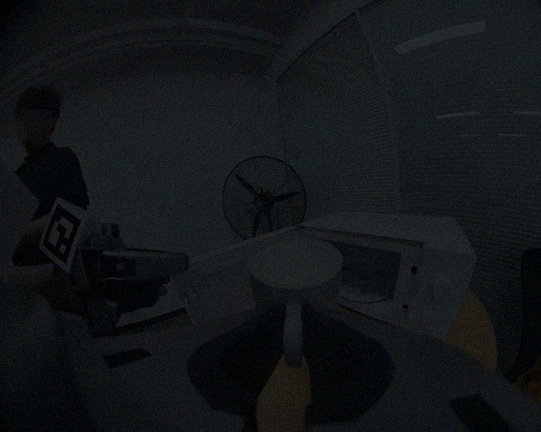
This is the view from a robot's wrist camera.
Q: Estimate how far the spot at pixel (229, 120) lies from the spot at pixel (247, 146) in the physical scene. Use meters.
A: 0.35m.
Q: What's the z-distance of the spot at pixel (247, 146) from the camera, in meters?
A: 1.66m.
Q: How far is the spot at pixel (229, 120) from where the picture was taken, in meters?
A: 1.57m.
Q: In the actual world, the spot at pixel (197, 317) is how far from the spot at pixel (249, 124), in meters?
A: 1.84m.
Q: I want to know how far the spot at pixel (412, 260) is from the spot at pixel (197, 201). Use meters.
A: 1.65m.
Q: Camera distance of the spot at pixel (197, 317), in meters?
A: 0.30m.
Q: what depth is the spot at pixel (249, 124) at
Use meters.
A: 1.65m.
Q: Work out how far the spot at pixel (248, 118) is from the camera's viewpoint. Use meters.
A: 1.64m.
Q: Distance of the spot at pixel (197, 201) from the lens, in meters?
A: 1.51m.
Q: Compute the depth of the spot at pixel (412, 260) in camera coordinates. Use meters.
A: 0.23m.
